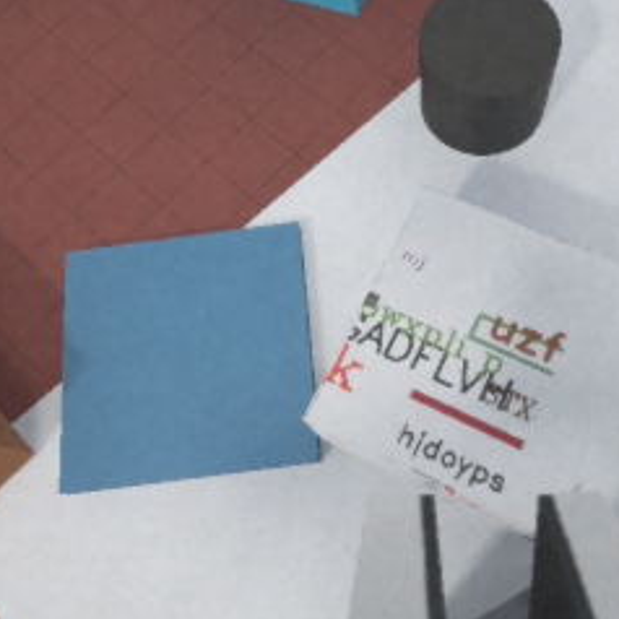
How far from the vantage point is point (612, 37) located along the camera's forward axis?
18.8cm

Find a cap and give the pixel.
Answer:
(487, 66)

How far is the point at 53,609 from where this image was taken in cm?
16.6

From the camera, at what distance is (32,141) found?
20.7cm

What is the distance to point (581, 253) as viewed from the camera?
142mm

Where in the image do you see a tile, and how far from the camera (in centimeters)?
[185, 360], 17.4 centimeters

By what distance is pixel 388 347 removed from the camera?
0.467 ft

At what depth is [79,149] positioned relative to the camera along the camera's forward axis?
0.204 meters

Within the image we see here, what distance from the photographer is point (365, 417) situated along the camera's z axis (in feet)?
0.456

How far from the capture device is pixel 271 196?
7.48 inches
